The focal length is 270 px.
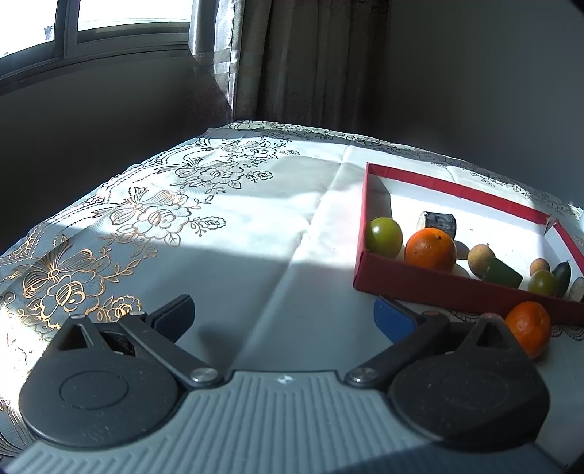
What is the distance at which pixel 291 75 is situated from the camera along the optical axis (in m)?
0.688

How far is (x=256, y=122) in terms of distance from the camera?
0.628 metres

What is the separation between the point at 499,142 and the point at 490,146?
0.176 feet

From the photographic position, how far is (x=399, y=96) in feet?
3.592

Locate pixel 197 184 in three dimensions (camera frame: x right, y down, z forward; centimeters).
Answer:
(-10.6, -5.6, 31.4)

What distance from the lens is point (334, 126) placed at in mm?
935

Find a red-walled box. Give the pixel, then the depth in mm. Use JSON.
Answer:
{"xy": [453, 291], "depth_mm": 161}

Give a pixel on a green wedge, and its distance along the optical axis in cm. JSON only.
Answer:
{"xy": [505, 274], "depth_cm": 15.9}

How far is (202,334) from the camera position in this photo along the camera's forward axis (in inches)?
5.87

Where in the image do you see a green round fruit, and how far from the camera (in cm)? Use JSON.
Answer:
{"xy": [383, 236], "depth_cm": 19.6}

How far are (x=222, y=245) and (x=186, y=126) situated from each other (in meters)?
0.614

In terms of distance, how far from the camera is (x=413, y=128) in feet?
3.686

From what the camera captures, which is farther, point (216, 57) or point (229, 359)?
point (216, 57)

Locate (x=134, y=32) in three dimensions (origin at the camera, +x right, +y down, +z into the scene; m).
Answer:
(-0.405, -0.534, 0.498)

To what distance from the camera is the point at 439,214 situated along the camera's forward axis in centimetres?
21.9

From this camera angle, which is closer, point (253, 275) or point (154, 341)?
point (154, 341)

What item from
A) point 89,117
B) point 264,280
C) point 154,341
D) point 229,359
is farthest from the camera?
point 89,117

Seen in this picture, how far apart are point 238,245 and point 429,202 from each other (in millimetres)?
242

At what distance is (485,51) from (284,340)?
4.599ft

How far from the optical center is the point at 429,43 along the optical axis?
2.938ft
